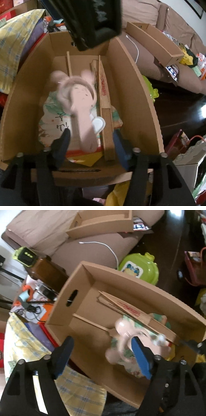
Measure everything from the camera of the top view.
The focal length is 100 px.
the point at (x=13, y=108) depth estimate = 11cm
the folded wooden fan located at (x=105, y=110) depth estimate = 23cm
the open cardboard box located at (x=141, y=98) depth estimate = 16cm
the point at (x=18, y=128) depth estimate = 12cm
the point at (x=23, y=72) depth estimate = 14cm
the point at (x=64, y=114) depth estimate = 21cm
